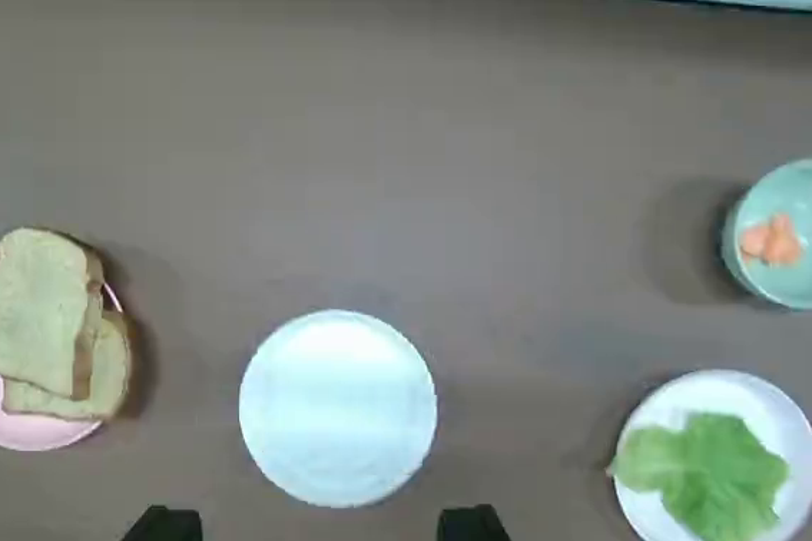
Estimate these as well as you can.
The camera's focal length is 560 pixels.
The physical width of the empty small round white plate comes out to 7.4 in.
The distance between the lens and the green lettuce leaf is 20.3 in.
From the empty small round white plate at (337,407) to the green lettuce leaf at (708,474) it is 13.9 in.
The estimated depth of the empty small round white plate from the camera is 20.9 in.
